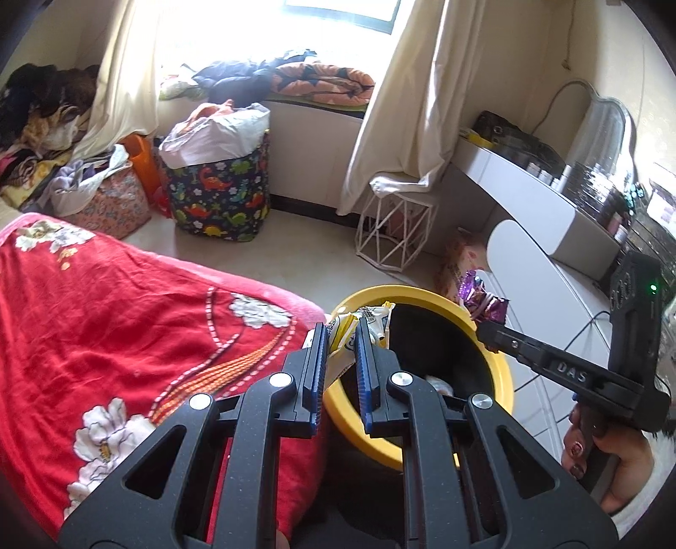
Q: Which lies at a shorter distance from the camera: the point at <161, 208> or the bed at pixel <126, 304>?
A: the bed at pixel <126, 304>
Q: Which lies at a shorter distance from the camera: the point at <282, 242> or the yellow wrapper at pixel <344, 334>?
A: the yellow wrapper at pixel <344, 334>
Q: Which lies at a shorter distance from the camera: the point at <315, 268> or the point at <553, 259>?
A: the point at <553, 259>
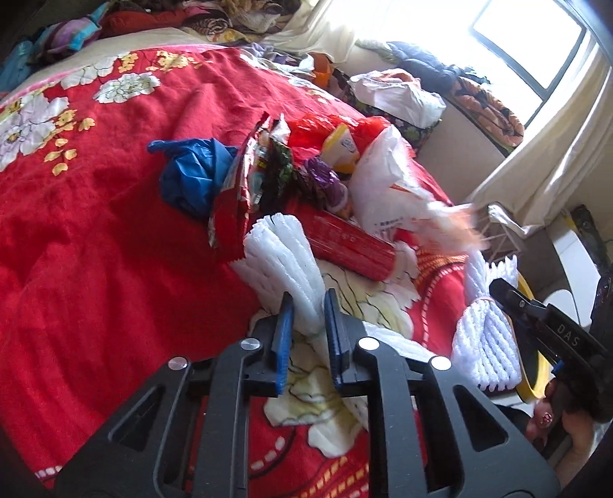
Q: Which lies at a shorter distance from the camera: the red tube at pixel <353, 245> or the blue bag at pixel <195, 176>?
A: the blue bag
Q: Which lies at a shorter distance from the camera: the point at <190, 284> or the point at <371, 168>?
A: the point at <190, 284>
Q: Which lies at a shorter distance from the camera: the point at <198, 222> or the point at <331, 77>?
A: the point at <198, 222>
